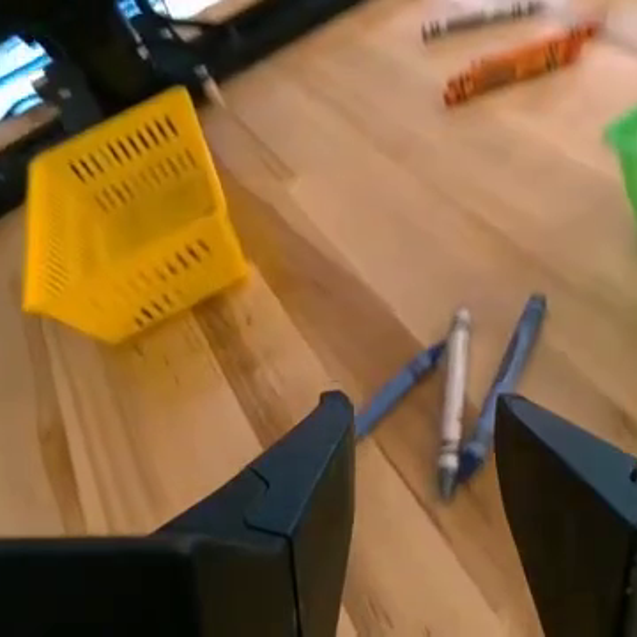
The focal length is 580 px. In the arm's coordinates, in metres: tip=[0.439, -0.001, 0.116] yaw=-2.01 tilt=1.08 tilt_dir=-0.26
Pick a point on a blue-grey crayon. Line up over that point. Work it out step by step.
Blue-grey crayon: pixel (476, 450)
Where the gripper would land: (521, 587)
Error right in the image ≈ -0.009 m
Error up in the image ≈ 0.050 m
Image right, in the arm's axes = (cos(yaw), sin(yaw)) = (cos(-2.01), sin(-2.01)) = (-0.425, -0.905)
Image up, in the arm's axes = (-sin(yaw), cos(yaw)) = (0.905, -0.425)
Move = error right * image right + error up * image up = -0.009 * (-0.425, -0.905) + 0.050 * (0.905, -0.425) = (0.049, -0.013) m
New position = tip + move = (0.439, -0.001) + (0.049, -0.013) = (0.488, -0.014) m
Distance to move = sqrt(0.049^2 + (-0.013)^2) = 0.051 m
Lined up already (within 0.02 m)? 0.051 >= 0.02, so no
